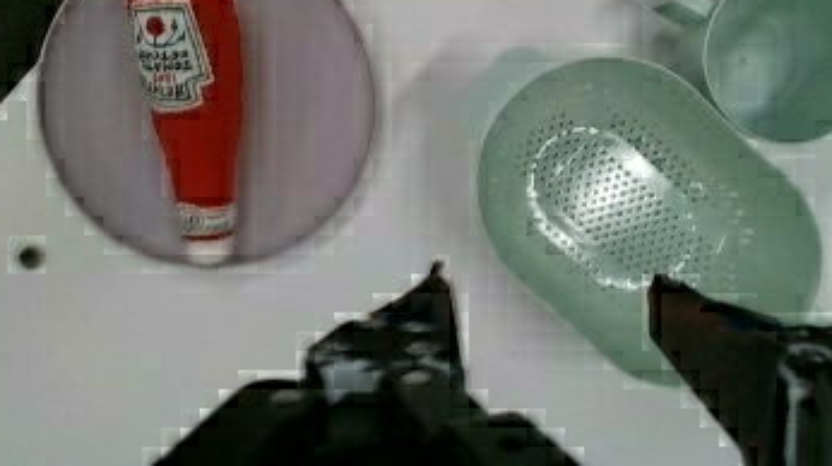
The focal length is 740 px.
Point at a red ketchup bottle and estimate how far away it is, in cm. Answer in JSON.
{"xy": [183, 18], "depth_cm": 49.3}
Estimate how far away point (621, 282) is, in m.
0.556
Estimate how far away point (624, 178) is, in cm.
55.6
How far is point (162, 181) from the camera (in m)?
0.547
